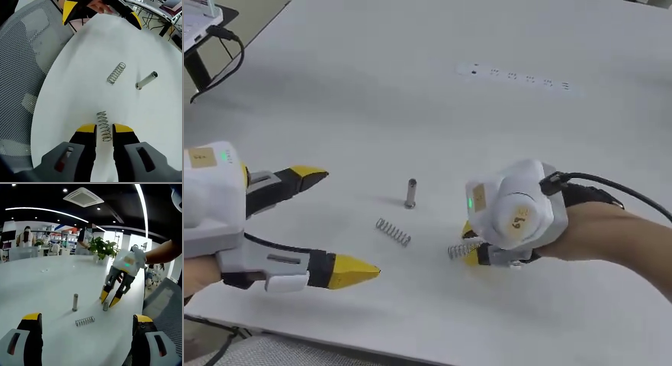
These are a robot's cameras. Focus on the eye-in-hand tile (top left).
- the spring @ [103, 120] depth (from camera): 125 mm
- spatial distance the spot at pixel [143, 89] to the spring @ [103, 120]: 108 mm
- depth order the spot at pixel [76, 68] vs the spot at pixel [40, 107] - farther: The spot at pixel [76, 68]
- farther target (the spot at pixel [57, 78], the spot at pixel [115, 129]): The spot at pixel [57, 78]
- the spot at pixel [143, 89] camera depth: 146 mm
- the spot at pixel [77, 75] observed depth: 153 mm
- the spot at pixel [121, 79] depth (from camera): 152 mm
